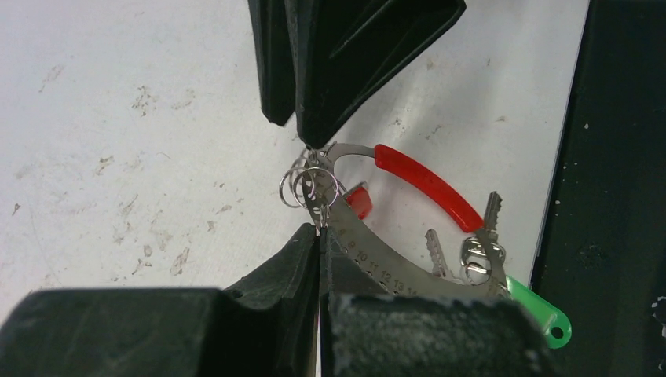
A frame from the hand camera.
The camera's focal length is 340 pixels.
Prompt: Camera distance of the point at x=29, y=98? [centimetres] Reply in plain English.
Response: The camera sees the point at x=29, y=98 at a depth of 36.8 centimeters.

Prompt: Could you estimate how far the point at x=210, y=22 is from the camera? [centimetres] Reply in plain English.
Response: The estimated depth of the point at x=210, y=22 from the camera is 34.4 centimeters.

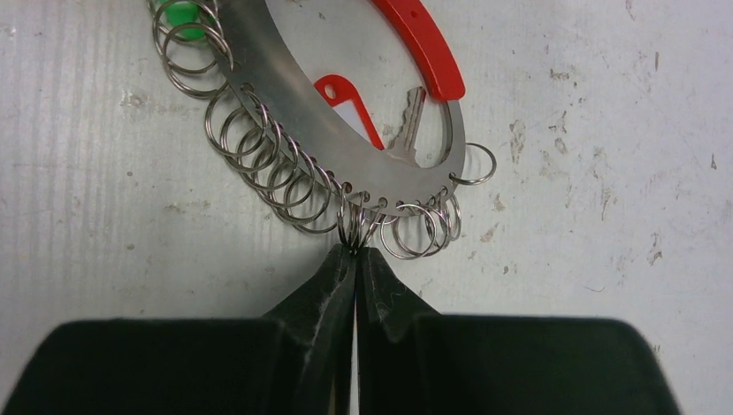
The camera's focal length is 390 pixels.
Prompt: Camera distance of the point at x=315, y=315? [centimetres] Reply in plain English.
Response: The camera sees the point at x=315, y=315 at a depth of 8.0 centimeters.

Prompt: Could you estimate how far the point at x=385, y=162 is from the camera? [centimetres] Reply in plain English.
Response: The estimated depth of the point at x=385, y=162 from the camera is 15.8 centimeters.

